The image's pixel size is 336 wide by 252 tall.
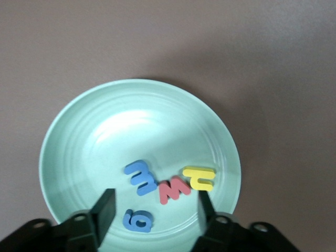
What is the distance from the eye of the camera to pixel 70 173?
0.720ft

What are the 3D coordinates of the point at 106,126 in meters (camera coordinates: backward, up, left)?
(-0.211, 0.003, 0.065)

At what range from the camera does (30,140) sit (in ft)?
0.731

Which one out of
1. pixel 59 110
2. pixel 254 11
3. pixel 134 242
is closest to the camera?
pixel 254 11

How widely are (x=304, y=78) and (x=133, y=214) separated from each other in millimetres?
232

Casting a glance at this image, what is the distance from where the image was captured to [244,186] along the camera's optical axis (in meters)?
0.228

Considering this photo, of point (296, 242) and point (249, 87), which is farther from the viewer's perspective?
point (296, 242)

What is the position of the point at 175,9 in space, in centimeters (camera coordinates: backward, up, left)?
(-19.1, 11.2, -0.6)

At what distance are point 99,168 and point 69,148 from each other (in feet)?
0.127

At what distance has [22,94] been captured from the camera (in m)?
0.212

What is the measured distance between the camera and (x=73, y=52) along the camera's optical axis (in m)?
0.202

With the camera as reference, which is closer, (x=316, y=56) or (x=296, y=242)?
(x=316, y=56)

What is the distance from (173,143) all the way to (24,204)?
194 millimetres

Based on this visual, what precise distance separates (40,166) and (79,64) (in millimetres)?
109

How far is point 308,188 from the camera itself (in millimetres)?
227

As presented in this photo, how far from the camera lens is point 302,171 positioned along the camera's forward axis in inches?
8.75

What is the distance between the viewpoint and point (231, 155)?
7.71 inches

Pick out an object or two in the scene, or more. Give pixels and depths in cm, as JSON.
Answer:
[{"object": "green plate", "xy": [94, 131], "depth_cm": 21.3}]
